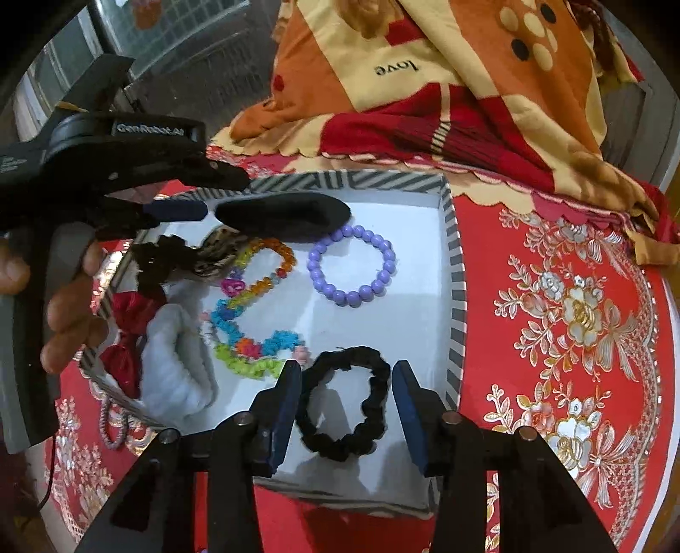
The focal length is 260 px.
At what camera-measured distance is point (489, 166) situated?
0.22 m

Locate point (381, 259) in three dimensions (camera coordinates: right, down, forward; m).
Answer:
(0.029, -0.032, 0.193)

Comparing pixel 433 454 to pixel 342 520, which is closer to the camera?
pixel 433 454

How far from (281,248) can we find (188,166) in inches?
4.17

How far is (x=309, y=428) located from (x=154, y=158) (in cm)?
16.9

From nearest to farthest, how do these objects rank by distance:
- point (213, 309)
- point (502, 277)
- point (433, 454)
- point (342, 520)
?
point (433, 454)
point (342, 520)
point (502, 277)
point (213, 309)

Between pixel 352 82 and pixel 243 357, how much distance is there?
14.06 inches

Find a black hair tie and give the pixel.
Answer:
[344,404]

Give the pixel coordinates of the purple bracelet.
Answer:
(352, 263)

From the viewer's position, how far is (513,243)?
18.5 centimetres

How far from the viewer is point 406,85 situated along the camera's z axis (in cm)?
24.3

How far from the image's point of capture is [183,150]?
9.4cm

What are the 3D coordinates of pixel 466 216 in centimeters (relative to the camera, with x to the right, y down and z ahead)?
(11.0, -7.6, 20.6)

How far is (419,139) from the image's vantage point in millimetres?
236

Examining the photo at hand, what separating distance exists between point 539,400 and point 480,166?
233 mm

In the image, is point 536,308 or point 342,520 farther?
point 536,308

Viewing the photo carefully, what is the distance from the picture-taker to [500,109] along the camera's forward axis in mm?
195

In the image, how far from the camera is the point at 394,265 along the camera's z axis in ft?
0.60

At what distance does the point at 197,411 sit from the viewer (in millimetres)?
144

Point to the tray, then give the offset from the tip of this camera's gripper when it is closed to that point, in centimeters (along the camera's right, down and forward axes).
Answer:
(454, 263), offset (6.9, -6.1, 2.5)
